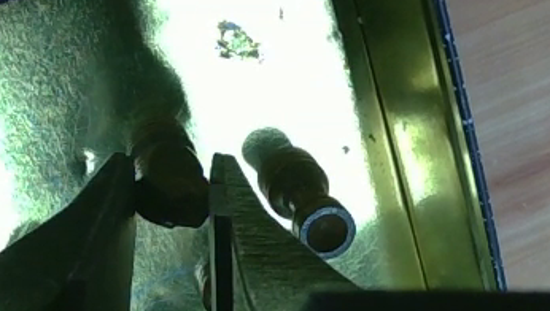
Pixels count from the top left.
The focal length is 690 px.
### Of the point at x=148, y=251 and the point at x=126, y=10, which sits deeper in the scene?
Looks like the point at x=148, y=251.

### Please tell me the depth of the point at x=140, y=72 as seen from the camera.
Around 16.6 cm.

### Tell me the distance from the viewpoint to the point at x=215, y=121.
Roughly 17.5 cm from the viewpoint.

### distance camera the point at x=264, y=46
Roughly 17.1 cm.

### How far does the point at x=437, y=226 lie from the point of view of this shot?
18.8 cm from the camera.

